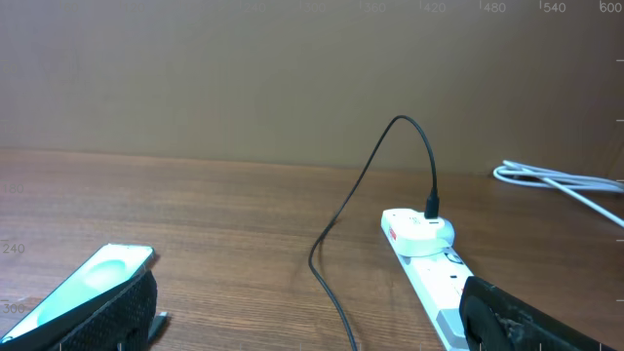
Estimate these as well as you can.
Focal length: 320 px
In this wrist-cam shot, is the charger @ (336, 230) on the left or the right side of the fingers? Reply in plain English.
right
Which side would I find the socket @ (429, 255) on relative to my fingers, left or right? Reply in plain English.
Right, as far as I can tell.
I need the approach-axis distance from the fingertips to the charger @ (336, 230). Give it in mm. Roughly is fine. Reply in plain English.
Approx. 302 mm.
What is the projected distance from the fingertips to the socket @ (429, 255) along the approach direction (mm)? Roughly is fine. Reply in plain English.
The socket @ (429, 255) is 213 mm ahead.
